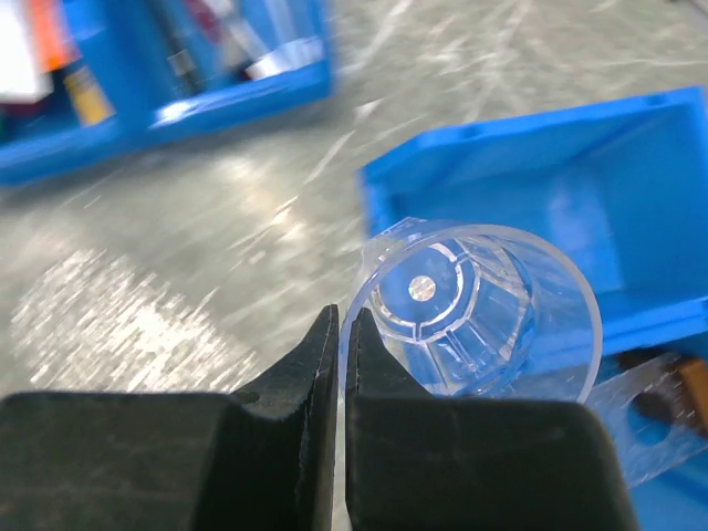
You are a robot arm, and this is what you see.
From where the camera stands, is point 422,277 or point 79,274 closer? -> point 422,277
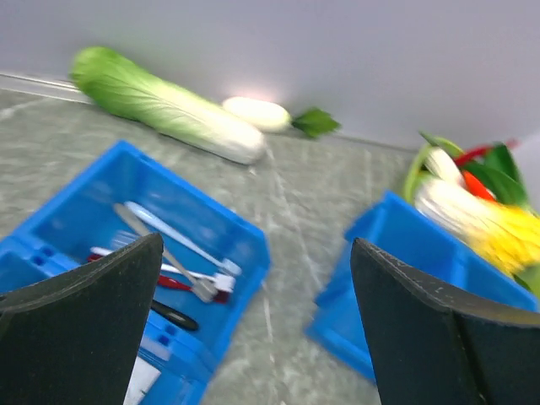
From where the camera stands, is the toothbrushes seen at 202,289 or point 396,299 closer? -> point 396,299
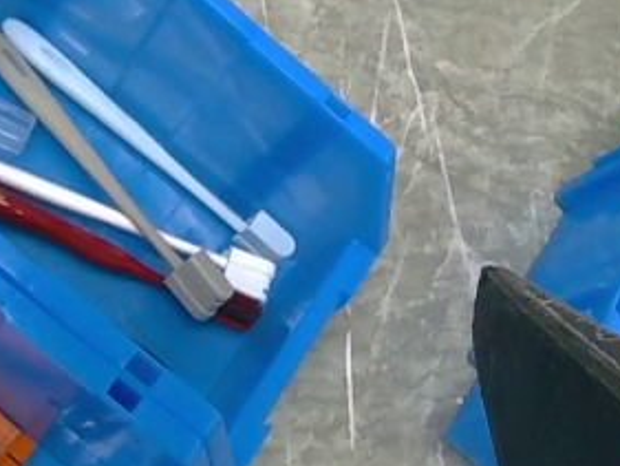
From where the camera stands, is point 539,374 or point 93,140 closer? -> point 539,374
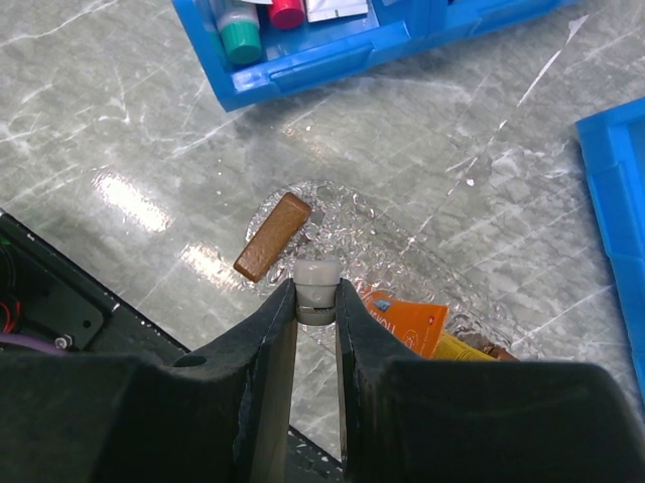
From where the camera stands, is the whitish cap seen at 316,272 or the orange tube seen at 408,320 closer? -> whitish cap
